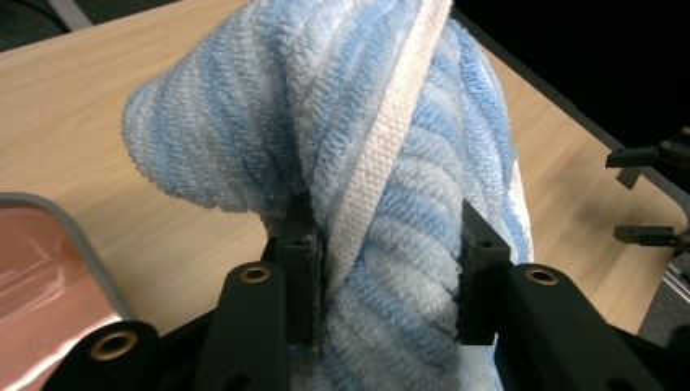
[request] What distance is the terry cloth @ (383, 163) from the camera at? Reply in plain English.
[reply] Its depth is about 0.077 meters.
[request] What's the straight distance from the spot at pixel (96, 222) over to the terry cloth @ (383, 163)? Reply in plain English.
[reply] Estimated: 0.297 meters.
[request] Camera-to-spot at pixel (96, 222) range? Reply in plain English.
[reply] Depth: 0.285 meters.
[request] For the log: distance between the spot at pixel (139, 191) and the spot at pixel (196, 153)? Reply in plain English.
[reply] Somewhere around 0.245 meters.
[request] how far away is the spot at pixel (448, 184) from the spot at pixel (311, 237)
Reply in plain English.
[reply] roughly 0.032 meters
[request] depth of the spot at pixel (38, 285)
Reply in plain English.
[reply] That's 0.252 meters.
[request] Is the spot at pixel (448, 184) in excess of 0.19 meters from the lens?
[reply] No.
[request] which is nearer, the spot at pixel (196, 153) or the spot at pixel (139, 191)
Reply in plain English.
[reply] Closer: the spot at pixel (196, 153)
